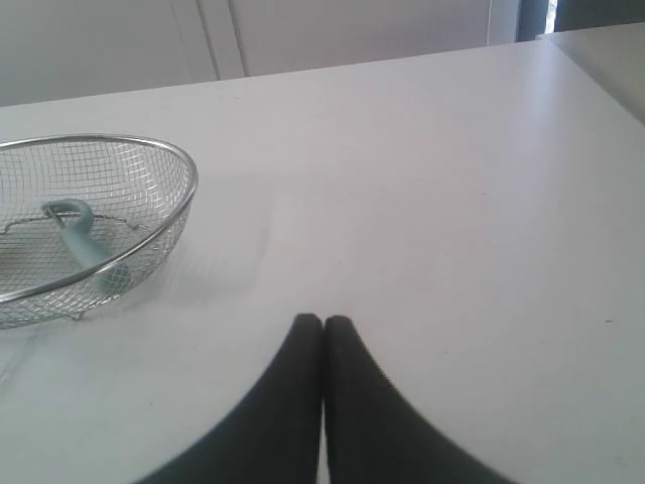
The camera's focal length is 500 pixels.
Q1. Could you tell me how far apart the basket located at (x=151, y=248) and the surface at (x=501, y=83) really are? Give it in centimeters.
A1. 43.1

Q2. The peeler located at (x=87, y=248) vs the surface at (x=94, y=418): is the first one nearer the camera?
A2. No

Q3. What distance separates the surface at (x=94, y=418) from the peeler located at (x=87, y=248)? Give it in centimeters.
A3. 13.1

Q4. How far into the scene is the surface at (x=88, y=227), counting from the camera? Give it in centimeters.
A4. 42.4

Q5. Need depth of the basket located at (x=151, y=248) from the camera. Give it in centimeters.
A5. 33.6

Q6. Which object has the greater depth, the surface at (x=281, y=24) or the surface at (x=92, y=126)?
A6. surface at (x=281, y=24)

